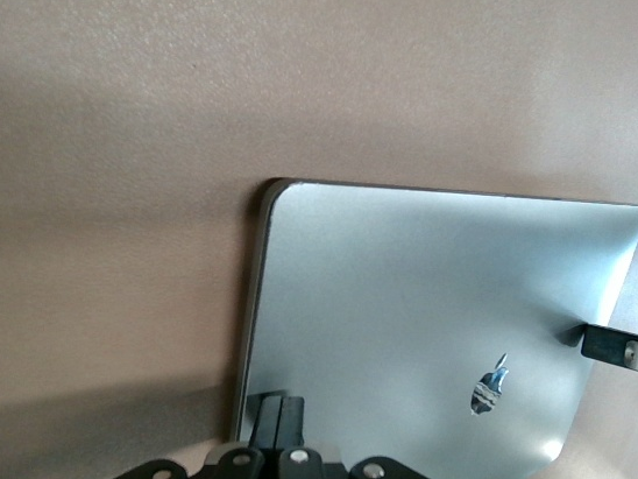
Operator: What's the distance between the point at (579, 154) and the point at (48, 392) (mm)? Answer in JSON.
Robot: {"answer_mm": 275}
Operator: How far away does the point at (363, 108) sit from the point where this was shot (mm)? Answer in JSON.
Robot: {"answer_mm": 156}
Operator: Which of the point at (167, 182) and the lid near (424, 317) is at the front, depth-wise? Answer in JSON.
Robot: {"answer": "point at (167, 182)"}
